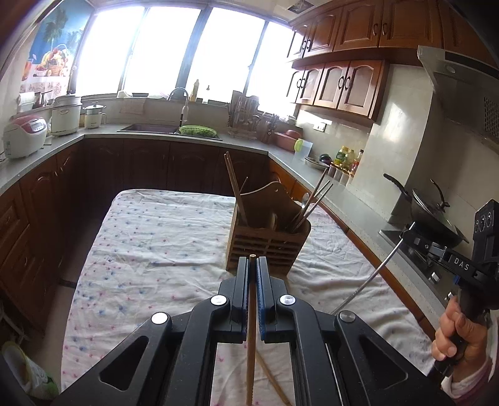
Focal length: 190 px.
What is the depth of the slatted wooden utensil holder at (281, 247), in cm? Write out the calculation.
Actual size ≈ 14.9 cm
Edge pixels: (231, 222), (307, 236)
Apparent size = √((307 − 231)² + (236 − 222)²) = 77 px
Depth = focal length × actual size ÷ apparent size = 190 × 14.9 ÷ 77 = 36.8 cm
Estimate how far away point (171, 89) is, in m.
1.480
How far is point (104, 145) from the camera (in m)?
0.977
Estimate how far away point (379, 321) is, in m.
0.327
